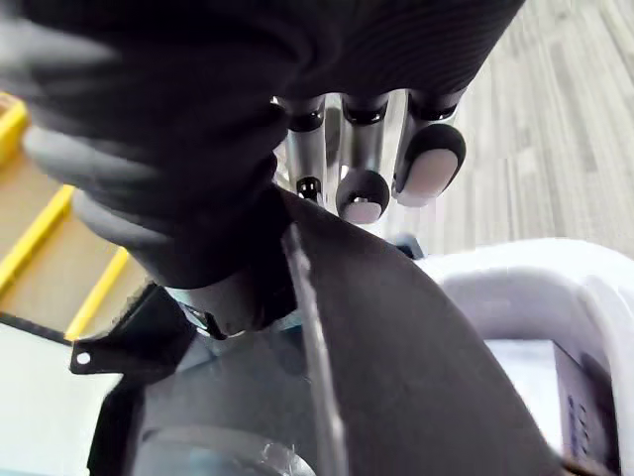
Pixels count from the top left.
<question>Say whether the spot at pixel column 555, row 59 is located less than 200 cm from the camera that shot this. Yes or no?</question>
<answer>yes</answer>
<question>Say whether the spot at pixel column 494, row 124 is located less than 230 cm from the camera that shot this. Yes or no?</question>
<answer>yes</answer>
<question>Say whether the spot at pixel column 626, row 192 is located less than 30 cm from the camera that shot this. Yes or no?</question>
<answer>no</answer>
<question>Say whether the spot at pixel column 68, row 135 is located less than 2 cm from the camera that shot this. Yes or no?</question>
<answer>no</answer>
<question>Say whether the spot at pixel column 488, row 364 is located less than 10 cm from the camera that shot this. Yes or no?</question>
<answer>yes</answer>
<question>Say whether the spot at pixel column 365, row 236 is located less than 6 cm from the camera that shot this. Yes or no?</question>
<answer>no</answer>
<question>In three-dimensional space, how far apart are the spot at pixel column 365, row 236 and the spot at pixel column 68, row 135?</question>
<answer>6.1 cm</answer>
